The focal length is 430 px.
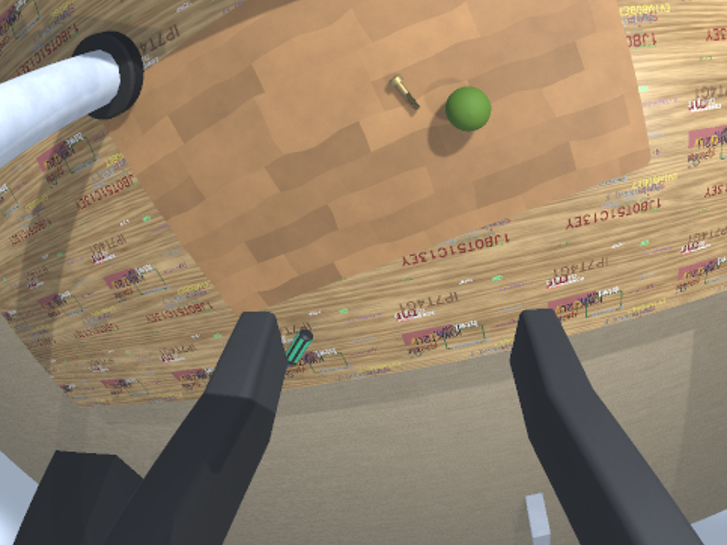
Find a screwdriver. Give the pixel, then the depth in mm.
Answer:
(298,347), 521 mm

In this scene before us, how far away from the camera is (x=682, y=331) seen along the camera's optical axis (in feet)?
4.654

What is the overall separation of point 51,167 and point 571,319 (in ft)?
2.210

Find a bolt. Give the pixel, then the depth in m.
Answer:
(404, 91), 0.348 m

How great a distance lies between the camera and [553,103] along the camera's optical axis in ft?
1.134

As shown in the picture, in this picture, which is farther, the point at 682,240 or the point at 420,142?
the point at 682,240

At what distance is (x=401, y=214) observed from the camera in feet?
1.402

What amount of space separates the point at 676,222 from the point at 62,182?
0.735m

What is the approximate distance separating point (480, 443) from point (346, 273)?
5.660 feet

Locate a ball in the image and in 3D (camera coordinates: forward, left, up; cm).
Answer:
[468,109], at (32.3, -8.3, 13.2)

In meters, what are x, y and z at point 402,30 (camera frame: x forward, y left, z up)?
(0.325, -0.029, 0.205)

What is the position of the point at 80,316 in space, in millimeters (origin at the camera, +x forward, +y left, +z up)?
(565, 437, -71)

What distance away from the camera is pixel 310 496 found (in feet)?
7.645

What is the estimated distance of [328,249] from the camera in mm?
458

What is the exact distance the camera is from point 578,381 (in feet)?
0.264

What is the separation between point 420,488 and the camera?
2.183m

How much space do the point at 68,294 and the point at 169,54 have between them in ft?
1.303

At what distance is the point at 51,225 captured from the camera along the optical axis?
0.472 m
